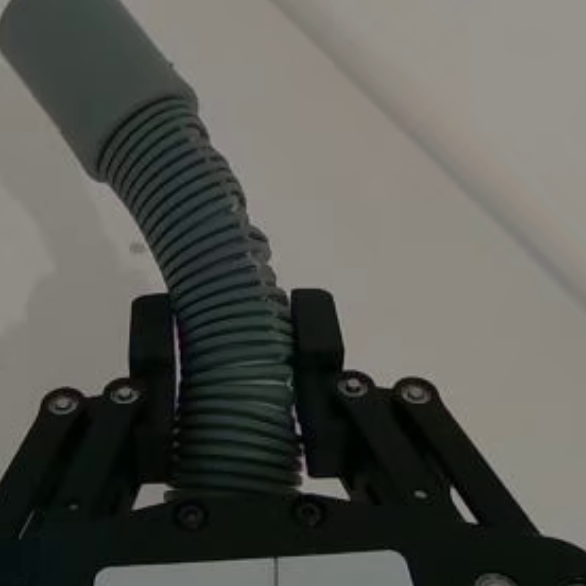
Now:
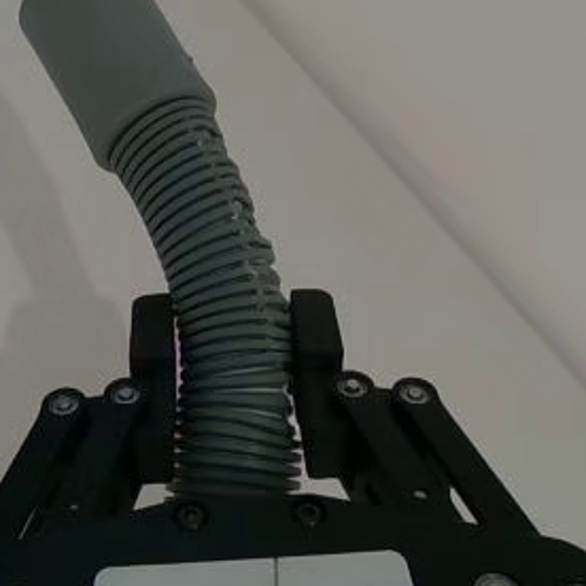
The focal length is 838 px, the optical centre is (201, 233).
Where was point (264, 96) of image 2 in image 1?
out of view
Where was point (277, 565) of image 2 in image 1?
on the gripper
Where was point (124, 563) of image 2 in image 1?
on the gripper
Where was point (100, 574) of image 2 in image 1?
on the gripper
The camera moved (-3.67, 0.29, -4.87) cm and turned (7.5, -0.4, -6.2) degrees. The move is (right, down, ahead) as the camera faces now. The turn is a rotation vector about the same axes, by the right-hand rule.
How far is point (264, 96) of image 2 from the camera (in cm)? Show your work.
Match in image 1: out of view, so can't triangulate
Depth ≈ 42.3 cm
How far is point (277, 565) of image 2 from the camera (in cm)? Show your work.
Match in image 1: it moves with the camera, so can't triangulate
Depth ≈ 11.1 cm
